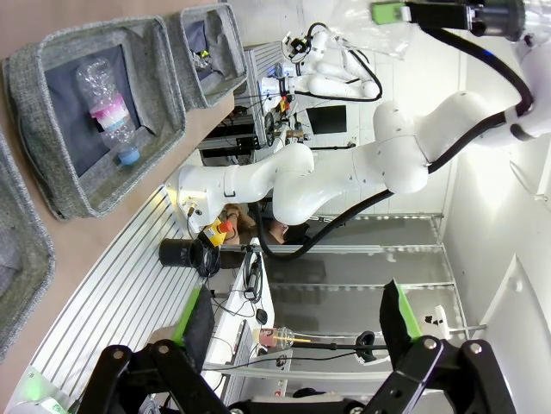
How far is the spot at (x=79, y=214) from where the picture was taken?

Approximately 32.0 cm

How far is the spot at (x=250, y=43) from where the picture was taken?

Approximately 310.1 cm

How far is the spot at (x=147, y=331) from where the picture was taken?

Approximately 73.2 cm

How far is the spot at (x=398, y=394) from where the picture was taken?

Approximately 7.5 cm

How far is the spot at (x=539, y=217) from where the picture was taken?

Approximately 159.9 cm

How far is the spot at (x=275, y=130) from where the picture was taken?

Approximately 220.5 cm

